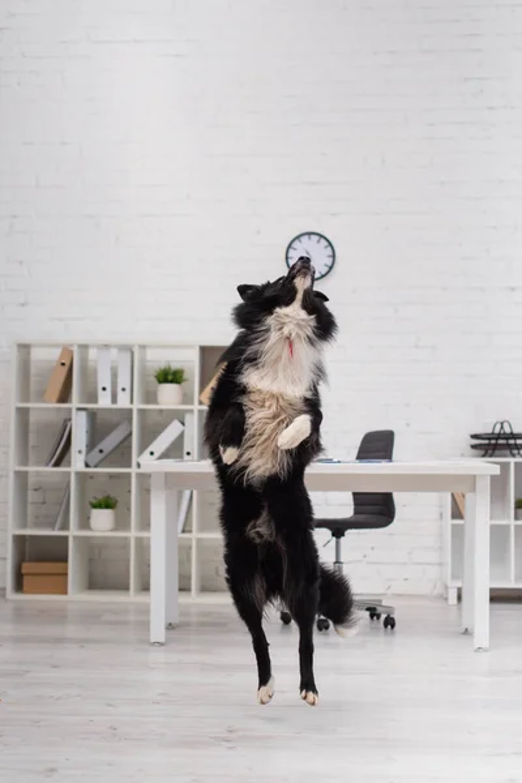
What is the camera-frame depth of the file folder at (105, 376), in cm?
607.0
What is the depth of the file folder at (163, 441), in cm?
604.7
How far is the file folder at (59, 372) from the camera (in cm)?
609.0
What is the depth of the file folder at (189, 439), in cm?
606.6
